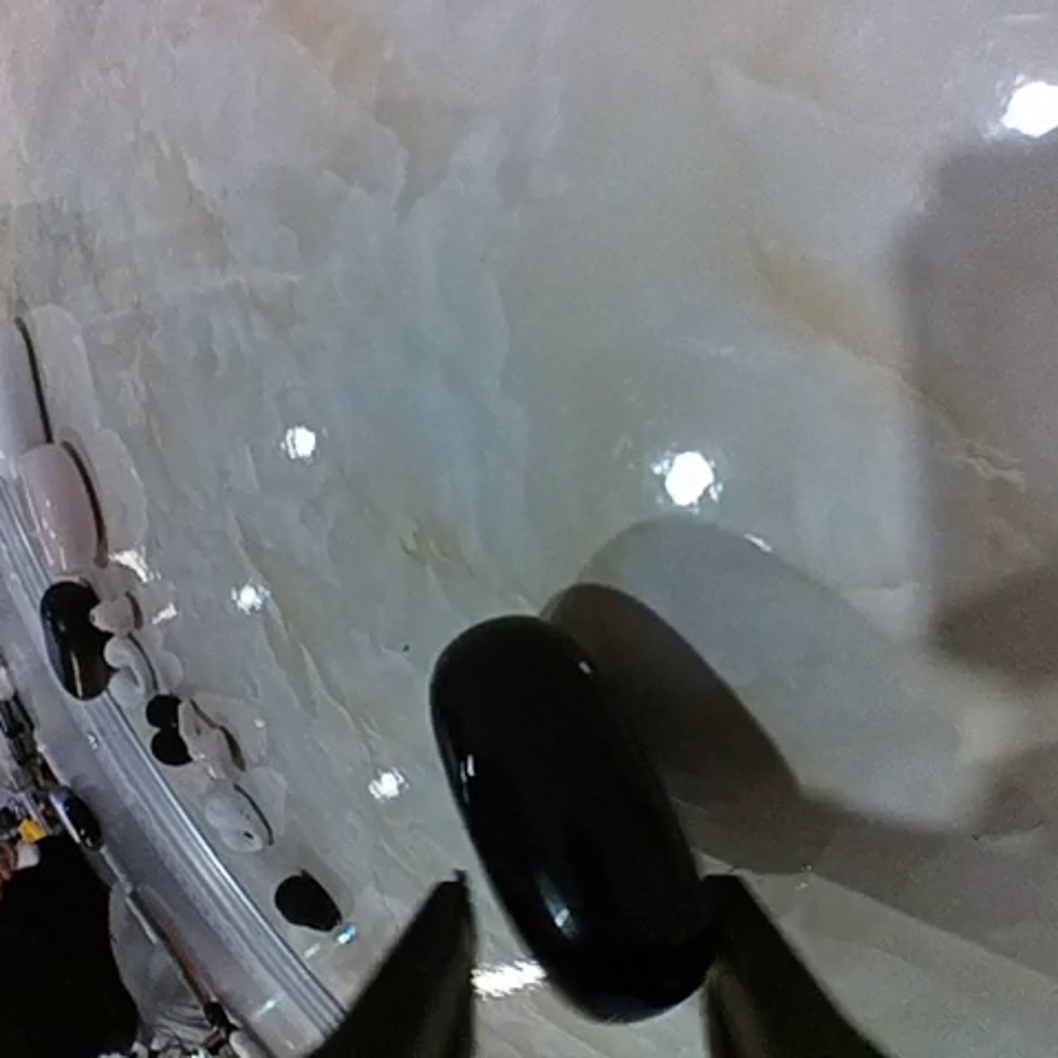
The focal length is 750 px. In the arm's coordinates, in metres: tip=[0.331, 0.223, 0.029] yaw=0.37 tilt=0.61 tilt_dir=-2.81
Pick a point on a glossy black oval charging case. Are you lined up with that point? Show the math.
Glossy black oval charging case: at (571, 814)
Spot straight below the gripper: (587, 913)
Offset right in the picture ≈ 0.000 m
Offset up in the picture ≈ 0.022 m
Picture right, in the arm's axes = (cos(yaw), sin(yaw)) = (cos(0.37), sin(0.37)) = (0.932, 0.362)
Picture up, in the arm's axes = (-sin(yaw), cos(yaw)) = (-0.362, 0.932)
Move = offset right × picture right + offset up × picture up = 0.000 × (0.932, 0.362) + 0.022 × (-0.362, 0.932) = (-0.008, 0.021) m
New position = tip + move = (0.331, 0.223) + (-0.008, 0.021) = (0.323, 0.244) m
Length of the move = √((-0.008)² + 0.021²) = 0.022 m
Lined up (within 0.02 m)? 0.022 ≥ 0.02, so no
